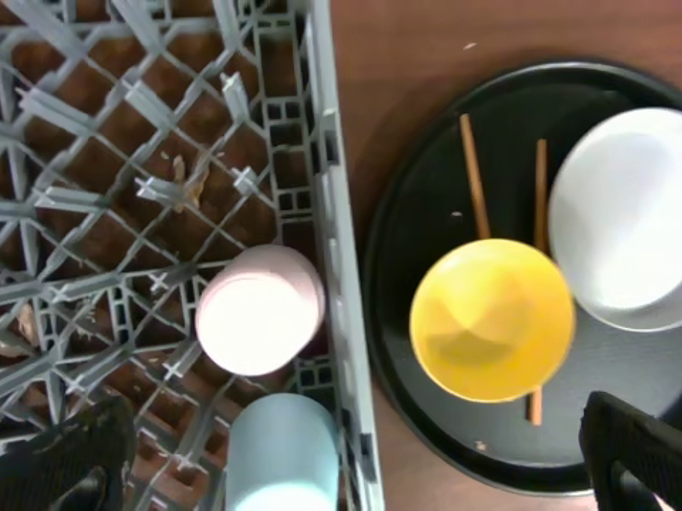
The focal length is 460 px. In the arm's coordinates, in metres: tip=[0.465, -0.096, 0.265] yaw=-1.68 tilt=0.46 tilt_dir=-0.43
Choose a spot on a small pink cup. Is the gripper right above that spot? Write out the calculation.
Small pink cup: at (259, 310)
Where the gripper would land: (314, 312)
Error right in the picture ≈ -0.029 m
Error up in the picture ≈ 0.003 m
Picture right, in the arm's axes = (cos(yaw), sin(yaw)) = (cos(-1.68), sin(-1.68)) = (-0.109, -0.994)
Picture up, in the arm's axes = (-sin(yaw), cos(yaw)) = (0.994, -0.109)
Move = error right × picture right + error up × picture up = -0.029 × (-0.109, -0.994) + 0.003 × (0.994, -0.109) = (0.006, 0.028) m
Target = tip + move = (0.465, -0.096) + (0.006, 0.028) = (0.471, -0.068) m
Distance to move = √(0.006² + 0.028²) = 0.029 m
Lined up (within 0.02 m)? 0.029 ≥ 0.02, so no
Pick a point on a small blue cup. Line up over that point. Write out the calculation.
Small blue cup: at (283, 447)
Where the gripper would land: (314, 312)
Error right in the picture ≈ -0.017 m
Error up in the picture ≈ -0.078 m
Picture right, in the arm's axes = (cos(yaw), sin(yaw)) = (cos(-1.68), sin(-1.68)) = (-0.109, -0.994)
Picture up, in the arm's axes = (-sin(yaw), cos(yaw)) = (0.994, -0.109)
Move = error right × picture right + error up × picture up = -0.017 × (-0.109, -0.994) + (-0.078) × (0.994, -0.109) = (-0.076, 0.025) m
Target = tip + move = (0.465, -0.096) + (-0.076, 0.025) = (0.389, -0.071) m
Distance to move = √((-0.076)² + 0.025²) = 0.080 m
Lined up before the move (within 0.02 m)? 0.080 ≥ 0.02, so no
